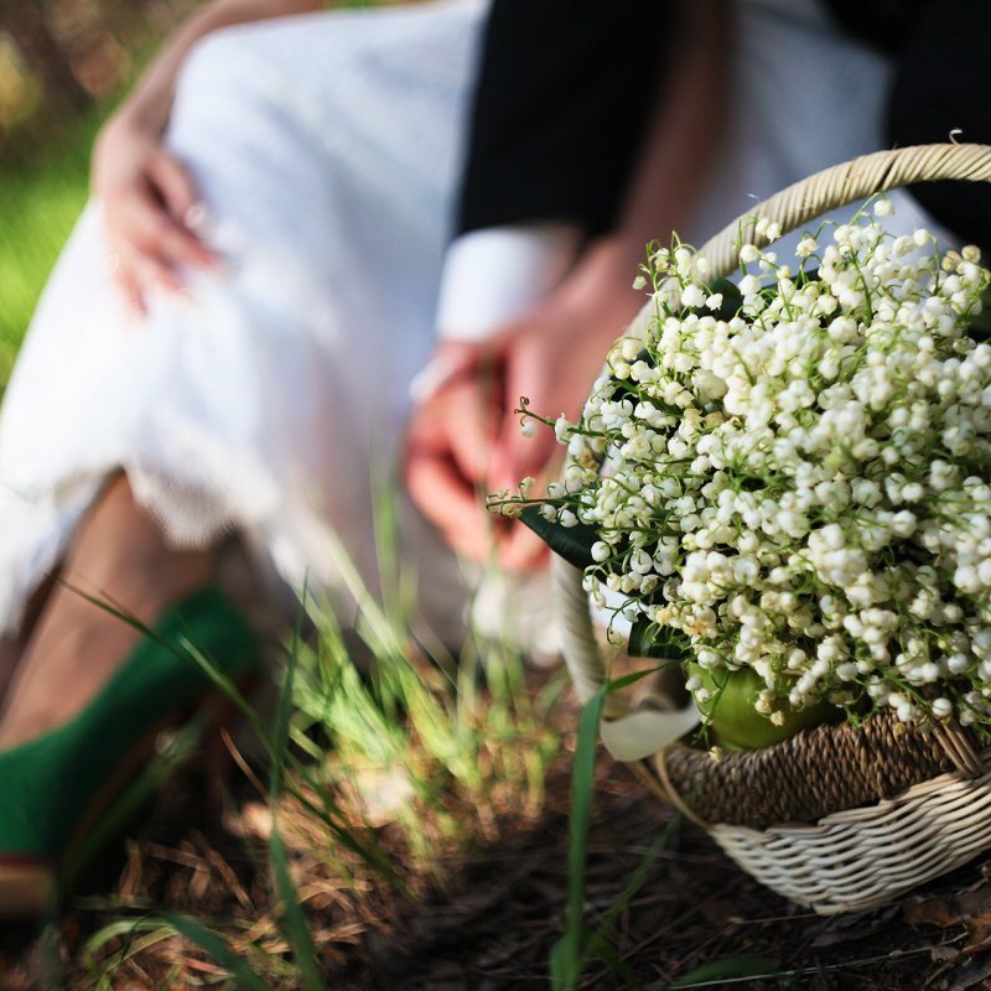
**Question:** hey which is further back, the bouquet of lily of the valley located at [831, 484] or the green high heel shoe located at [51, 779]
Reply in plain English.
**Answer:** The green high heel shoe is further.

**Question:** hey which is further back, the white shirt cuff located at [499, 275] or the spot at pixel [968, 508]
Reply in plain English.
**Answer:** The white shirt cuff located at [499, 275] is further.

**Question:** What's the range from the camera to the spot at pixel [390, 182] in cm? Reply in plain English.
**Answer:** The camera is 117.2 cm from the spot at pixel [390, 182].

